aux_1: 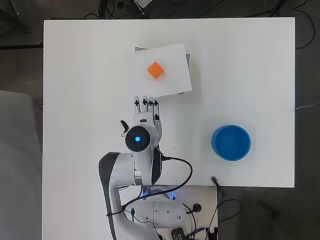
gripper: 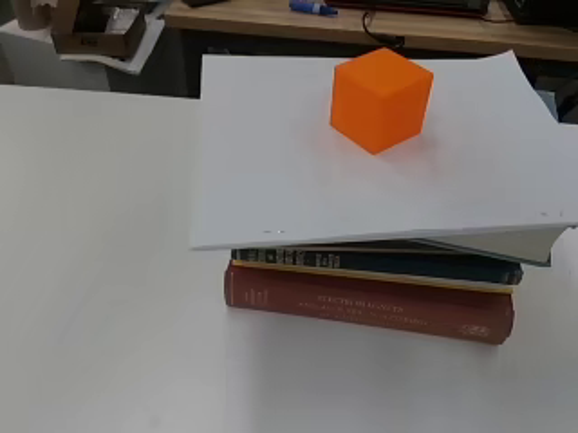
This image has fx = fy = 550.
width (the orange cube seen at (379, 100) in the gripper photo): 6.8 cm
